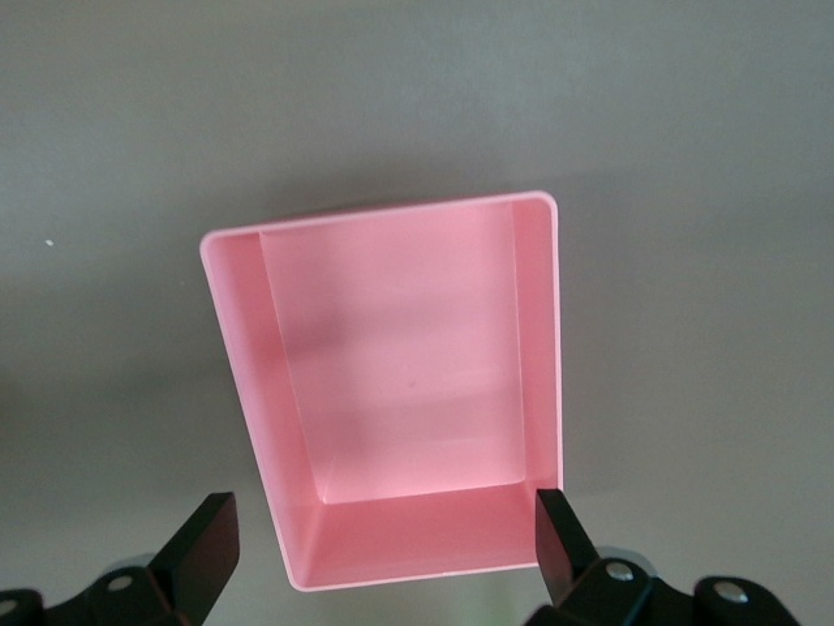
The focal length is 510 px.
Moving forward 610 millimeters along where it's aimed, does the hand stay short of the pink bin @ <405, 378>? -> no
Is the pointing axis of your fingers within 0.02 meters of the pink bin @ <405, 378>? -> no
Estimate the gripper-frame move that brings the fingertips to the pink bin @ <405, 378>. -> right 1 millimeter, then down 37 millimeters, then forward 315 millimeters
